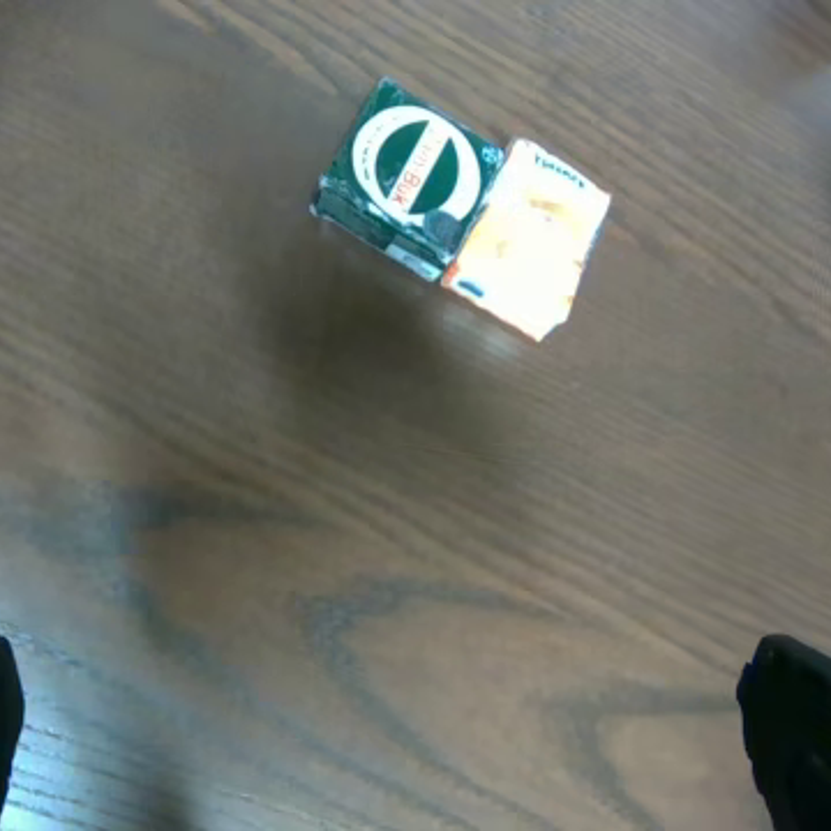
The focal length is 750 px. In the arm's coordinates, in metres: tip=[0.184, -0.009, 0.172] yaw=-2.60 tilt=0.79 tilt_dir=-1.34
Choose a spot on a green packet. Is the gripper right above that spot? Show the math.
Green packet: pixel (412, 171)
Going straight down, the gripper lands at: (216, 651)
Error right in the image ≈ 0.063 m
Error up in the image ≈ 0.188 m
Image right, in the arm's axes = (cos(yaw), sin(yaw)) = (cos(-2.60), sin(-2.60)) = (-0.857, -0.516)
Image up, in the arm's axes = (-sin(yaw), cos(yaw)) = (0.516, -0.857)
Move = error right × image right + error up × image up = 0.063 × (-0.857, -0.516) + 0.188 × (0.516, -0.857) = (0.043, -0.194) m
New position = tip + move = (0.184, -0.009) + (0.043, -0.194) = (0.227, -0.203) m
Length of the move = √(0.043² + (-0.194)²) = 0.199 m
Lined up (within 0.02 m)? 0.199 ≥ 0.02, so no
